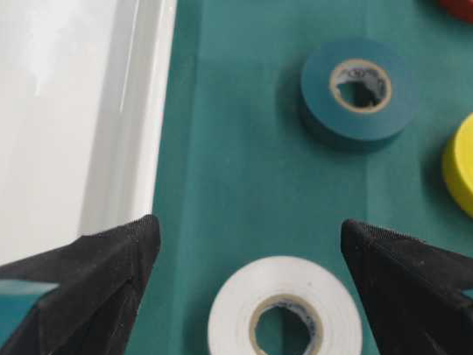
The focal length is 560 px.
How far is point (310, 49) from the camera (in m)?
0.356
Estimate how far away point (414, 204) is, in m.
0.324
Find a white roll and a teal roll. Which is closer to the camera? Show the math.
White roll: pixel (294, 284), depth ~ 28.0 cm
Teal roll: pixel (358, 87), depth ~ 34.9 cm
Comparison: 28.0 < 34.9
Closer: white roll
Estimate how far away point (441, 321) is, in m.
0.101
